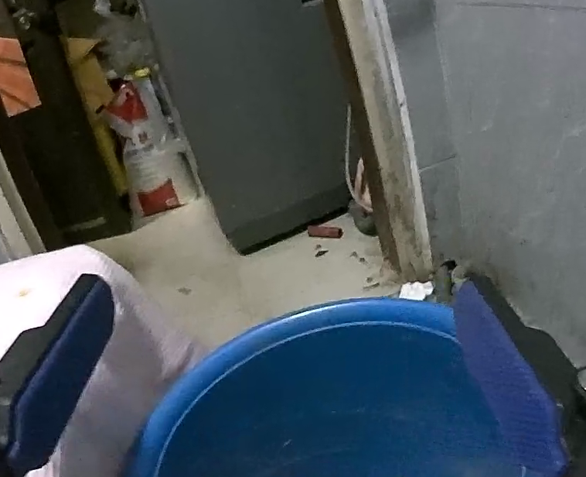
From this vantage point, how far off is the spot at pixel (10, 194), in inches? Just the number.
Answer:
29.2
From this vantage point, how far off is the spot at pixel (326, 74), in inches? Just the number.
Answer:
45.0
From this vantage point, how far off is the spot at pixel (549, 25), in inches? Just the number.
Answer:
19.2
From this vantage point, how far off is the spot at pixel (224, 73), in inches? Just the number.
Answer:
41.9
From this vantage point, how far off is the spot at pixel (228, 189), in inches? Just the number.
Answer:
47.4
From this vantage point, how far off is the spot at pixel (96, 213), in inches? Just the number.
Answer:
63.3
